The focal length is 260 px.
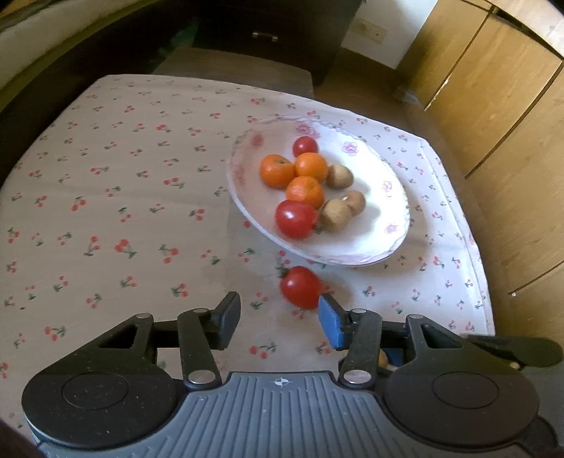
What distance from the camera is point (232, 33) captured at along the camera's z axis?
2.399 ft

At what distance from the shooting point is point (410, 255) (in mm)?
261

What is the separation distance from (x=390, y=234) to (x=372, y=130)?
210 mm

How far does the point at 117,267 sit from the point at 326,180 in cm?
21.0

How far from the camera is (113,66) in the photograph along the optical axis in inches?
13.31

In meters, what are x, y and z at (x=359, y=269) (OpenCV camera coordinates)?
(0.071, 0.029, 0.233)

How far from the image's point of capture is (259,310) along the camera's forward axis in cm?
19.1

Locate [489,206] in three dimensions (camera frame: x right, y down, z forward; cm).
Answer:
(64.0, -9.5, 62.3)

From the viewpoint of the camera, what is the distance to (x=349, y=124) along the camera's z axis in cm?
35.3

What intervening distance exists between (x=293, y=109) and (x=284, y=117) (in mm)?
82

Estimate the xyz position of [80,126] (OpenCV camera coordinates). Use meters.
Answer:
(-0.236, -0.131, 0.223)

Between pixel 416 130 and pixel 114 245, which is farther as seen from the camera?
pixel 416 130

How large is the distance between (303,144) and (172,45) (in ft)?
2.374

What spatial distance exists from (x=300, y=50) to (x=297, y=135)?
0.786 metres

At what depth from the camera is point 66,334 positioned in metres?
0.132

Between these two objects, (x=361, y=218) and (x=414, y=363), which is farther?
(x=361, y=218)

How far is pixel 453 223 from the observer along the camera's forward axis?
1.015 feet

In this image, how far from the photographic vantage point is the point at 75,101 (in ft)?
0.788

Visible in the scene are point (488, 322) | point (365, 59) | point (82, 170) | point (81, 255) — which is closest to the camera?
point (81, 255)

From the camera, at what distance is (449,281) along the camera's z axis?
26.0 cm

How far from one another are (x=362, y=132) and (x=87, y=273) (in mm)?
378

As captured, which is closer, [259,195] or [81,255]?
[81,255]

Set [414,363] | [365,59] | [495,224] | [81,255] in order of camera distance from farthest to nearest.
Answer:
[365,59], [495,224], [81,255], [414,363]
